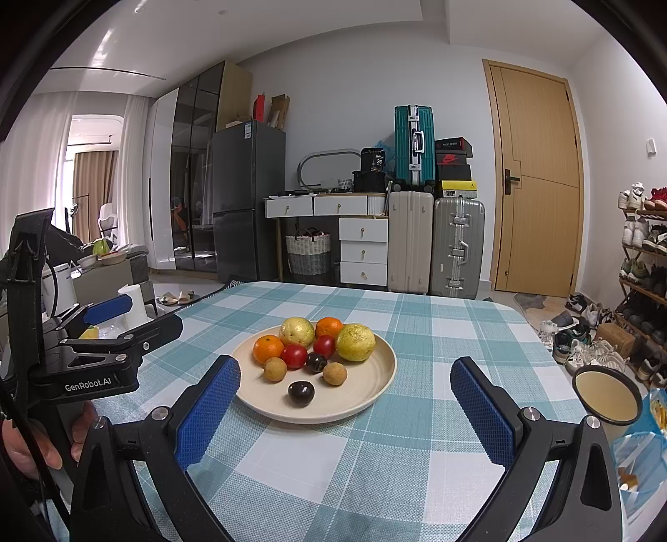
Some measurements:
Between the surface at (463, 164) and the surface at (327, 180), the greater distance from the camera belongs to the surface at (327, 180).
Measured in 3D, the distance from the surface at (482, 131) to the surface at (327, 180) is one hundred fifty-two centimetres.
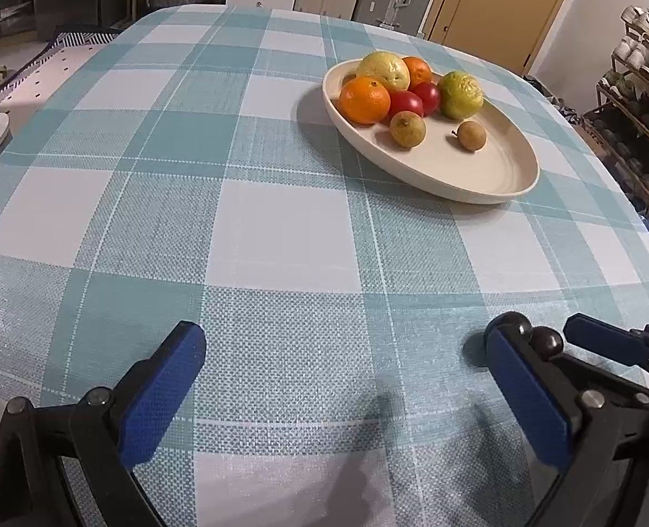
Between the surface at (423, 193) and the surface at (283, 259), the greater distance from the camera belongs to the surface at (423, 193).
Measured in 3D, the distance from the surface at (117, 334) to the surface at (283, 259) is ten centimetres.
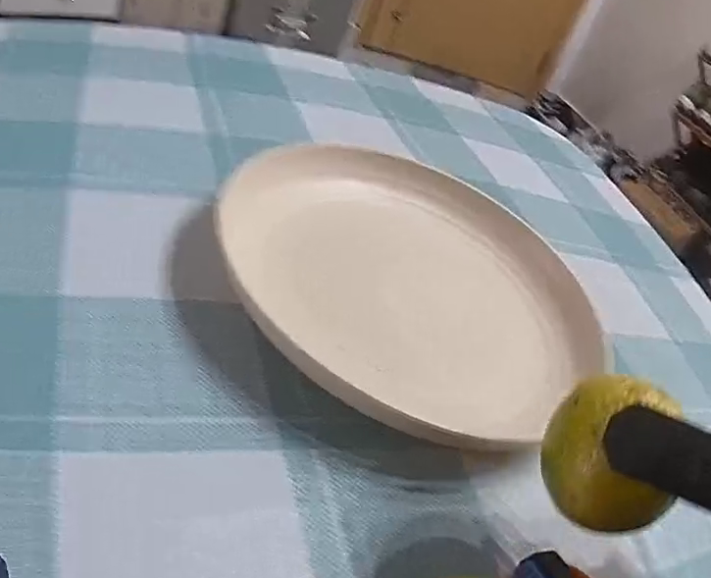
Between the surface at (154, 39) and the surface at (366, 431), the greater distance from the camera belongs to the surface at (154, 39).
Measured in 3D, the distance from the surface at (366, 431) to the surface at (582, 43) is two hundred ninety-eight centimetres.
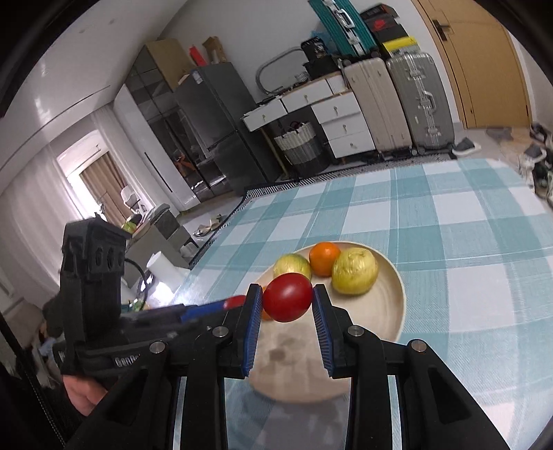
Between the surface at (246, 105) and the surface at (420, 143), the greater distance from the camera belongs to the surface at (246, 105).
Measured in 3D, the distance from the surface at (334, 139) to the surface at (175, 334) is one hundred seventy-four centimetres.
